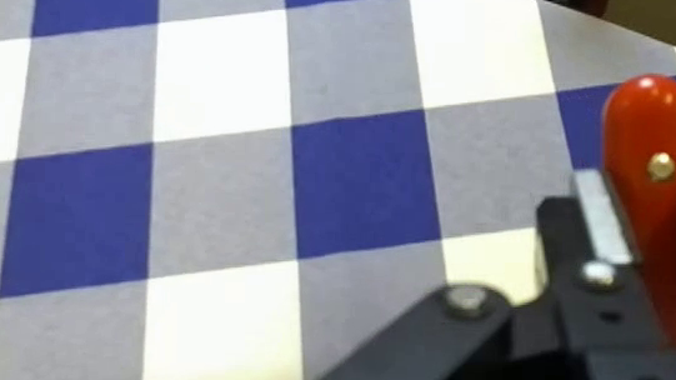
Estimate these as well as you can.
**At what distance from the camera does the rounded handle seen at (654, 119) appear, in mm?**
158 mm.

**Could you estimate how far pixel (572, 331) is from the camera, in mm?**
114 mm.

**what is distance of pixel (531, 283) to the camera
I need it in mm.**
246 mm.

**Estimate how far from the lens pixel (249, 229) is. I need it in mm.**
266 mm.

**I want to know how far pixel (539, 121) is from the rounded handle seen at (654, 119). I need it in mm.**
111 mm.

